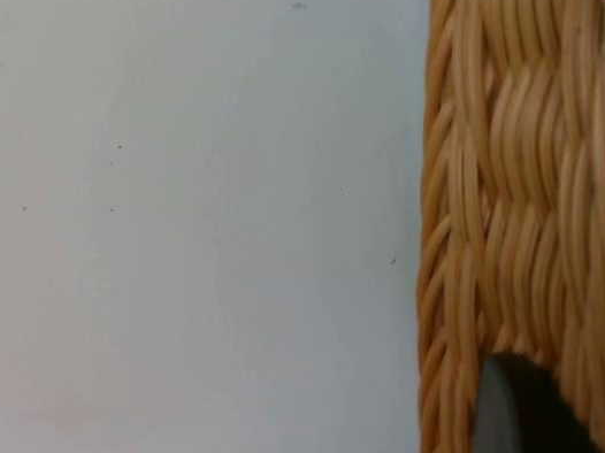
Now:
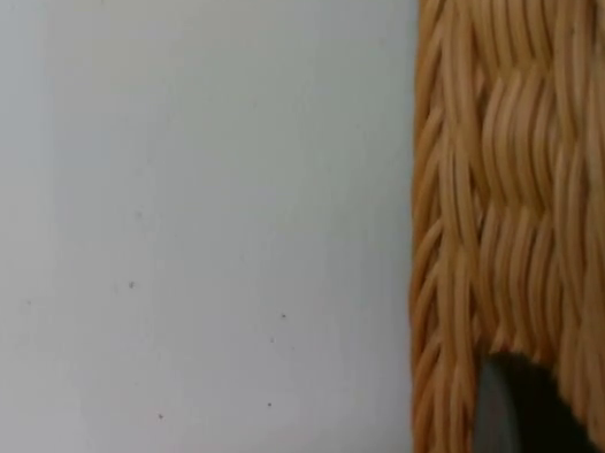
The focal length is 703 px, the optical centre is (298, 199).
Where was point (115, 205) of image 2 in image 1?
out of view
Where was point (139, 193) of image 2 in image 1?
[2, 60]
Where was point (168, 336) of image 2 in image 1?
[30, 162]
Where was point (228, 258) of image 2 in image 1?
[74, 110]
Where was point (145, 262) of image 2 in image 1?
[9, 109]
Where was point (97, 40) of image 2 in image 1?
out of view
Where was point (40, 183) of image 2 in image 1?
out of view
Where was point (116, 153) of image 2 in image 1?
out of view
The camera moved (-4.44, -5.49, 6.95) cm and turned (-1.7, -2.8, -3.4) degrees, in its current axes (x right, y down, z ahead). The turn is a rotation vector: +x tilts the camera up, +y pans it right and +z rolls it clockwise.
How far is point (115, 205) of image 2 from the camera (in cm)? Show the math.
Match in image 1: out of view, so can't triangulate
Estimated depth ≈ 15.7 cm
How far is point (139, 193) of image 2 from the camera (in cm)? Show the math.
Match in image 1: (2, 60)
Lens distortion: small
Corrected for the turn = (2, 60) rotated by (1.7, 2.8, 3.4) degrees = (49, 25)
Disparity in y = 25 - 193 = -168 px
Pixels from centre = 25 - 199 = -174 px
Depth = (focal length * move down - pixels from centre * move ahead) / disparity = (703 * (-5.49) - (-174) * 6.95) / (-168) = (-3859.47 - (-1209.3)) / (-168) = -2650.17 / (-168) = 15.8 cm
